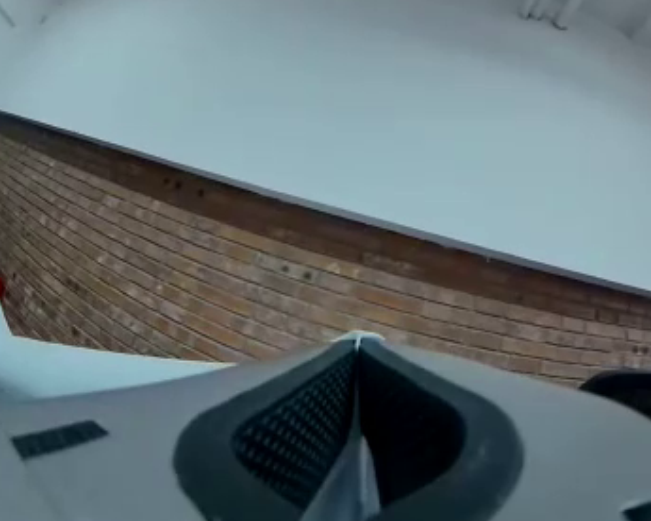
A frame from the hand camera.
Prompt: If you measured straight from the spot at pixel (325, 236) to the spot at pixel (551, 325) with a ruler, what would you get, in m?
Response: I'd say 0.89 metres.

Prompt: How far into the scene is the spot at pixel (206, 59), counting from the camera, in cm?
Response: About 106 centimetres.

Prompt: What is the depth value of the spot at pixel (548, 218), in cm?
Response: Around 79 centimetres.

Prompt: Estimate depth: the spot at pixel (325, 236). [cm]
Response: Around 102 centimetres.

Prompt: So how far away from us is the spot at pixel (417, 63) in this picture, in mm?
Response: 935 millimetres.

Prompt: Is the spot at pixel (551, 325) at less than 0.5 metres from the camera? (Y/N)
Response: N

